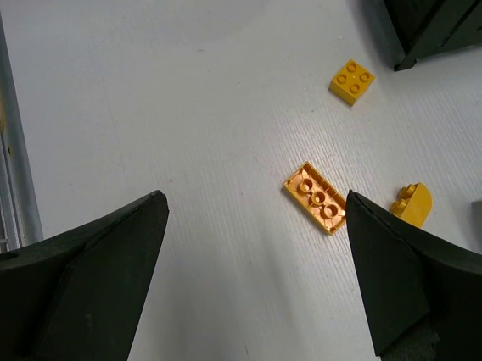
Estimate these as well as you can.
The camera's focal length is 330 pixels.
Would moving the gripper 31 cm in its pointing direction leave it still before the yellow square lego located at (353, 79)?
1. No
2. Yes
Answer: 1
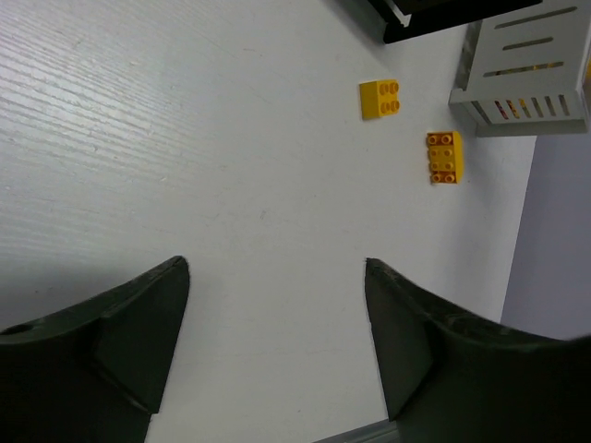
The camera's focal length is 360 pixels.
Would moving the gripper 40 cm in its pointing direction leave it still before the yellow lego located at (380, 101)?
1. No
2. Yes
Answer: 1
